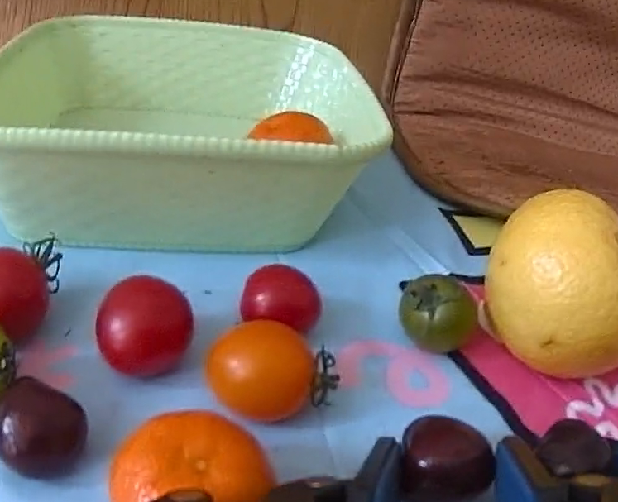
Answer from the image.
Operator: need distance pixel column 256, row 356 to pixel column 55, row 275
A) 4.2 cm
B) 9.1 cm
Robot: B
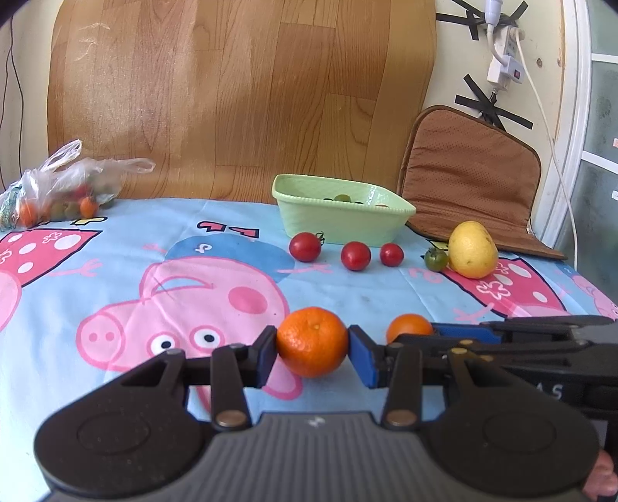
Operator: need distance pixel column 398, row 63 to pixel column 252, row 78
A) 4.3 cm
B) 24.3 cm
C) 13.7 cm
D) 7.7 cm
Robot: B
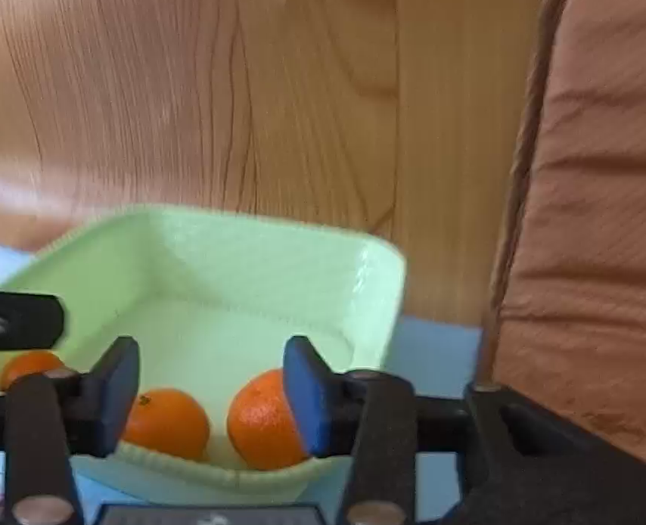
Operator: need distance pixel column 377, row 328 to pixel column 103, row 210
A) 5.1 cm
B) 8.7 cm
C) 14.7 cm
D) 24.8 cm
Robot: D
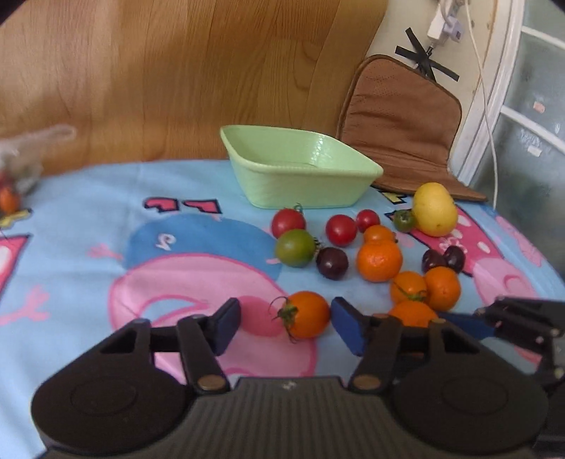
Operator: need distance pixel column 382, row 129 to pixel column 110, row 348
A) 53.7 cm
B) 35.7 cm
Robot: A
